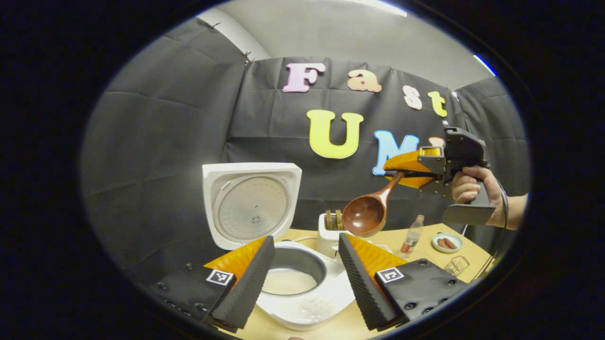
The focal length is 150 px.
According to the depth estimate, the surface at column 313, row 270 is 0.438 m from the camera.
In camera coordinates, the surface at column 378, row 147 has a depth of 0.918 m.
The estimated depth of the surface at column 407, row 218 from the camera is 0.923 m.
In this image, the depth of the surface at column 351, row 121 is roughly 0.904 m.
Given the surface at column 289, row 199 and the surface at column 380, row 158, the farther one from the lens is the surface at column 380, row 158.
